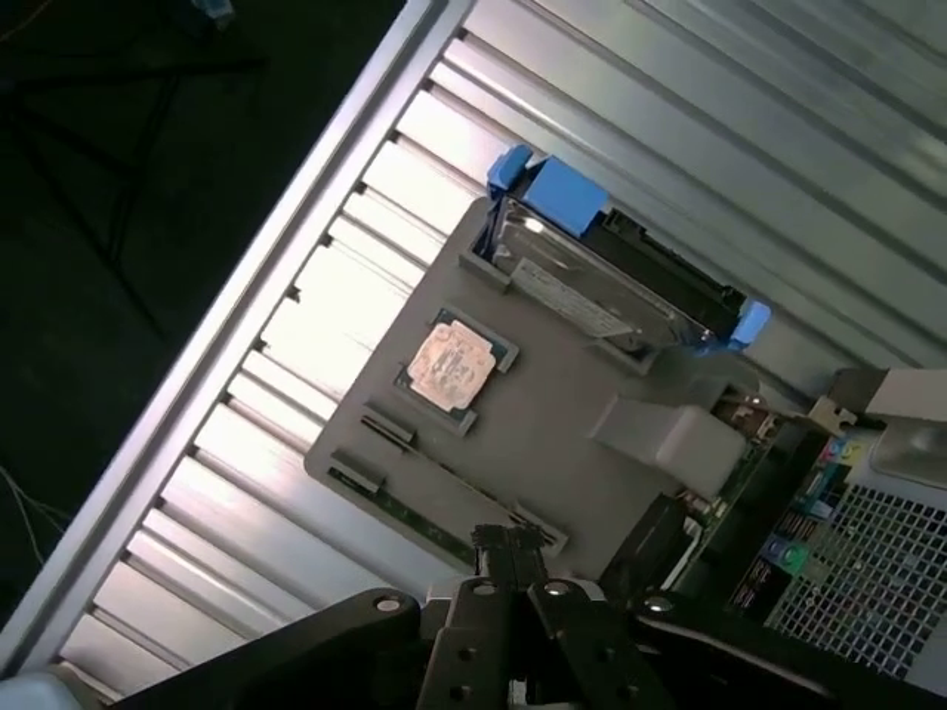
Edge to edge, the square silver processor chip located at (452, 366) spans 4.3 centimeters.
